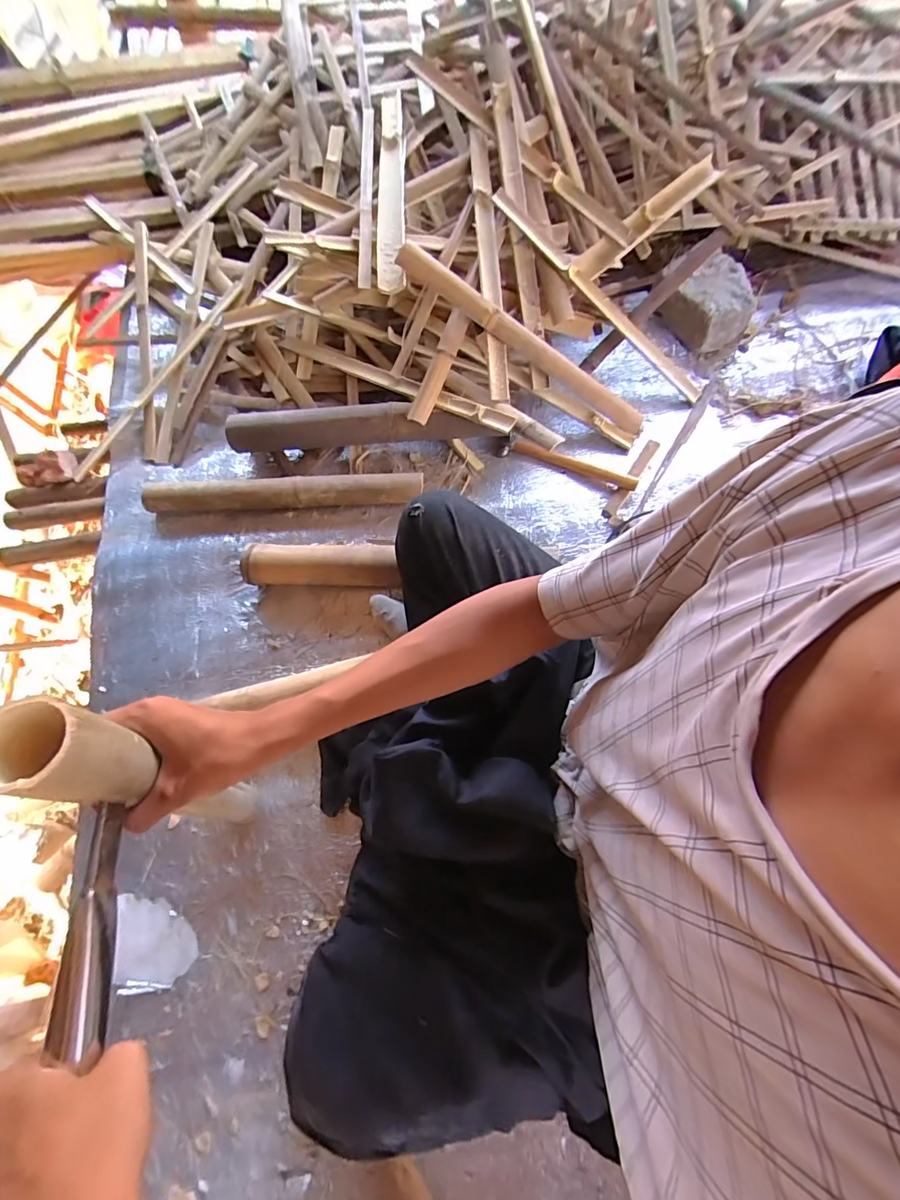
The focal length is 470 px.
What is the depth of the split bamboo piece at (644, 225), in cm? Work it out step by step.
Opposite edges: (571, 279), (713, 164)
Actual size ≈ 33.3 cm
Size in pixels = √((713 − 571)² + (279 − 164)²) = 183 px
Distance = focal length × actual size ÷ size in pixels = 470 × 33.3 ÷ 183 = 85.5 cm
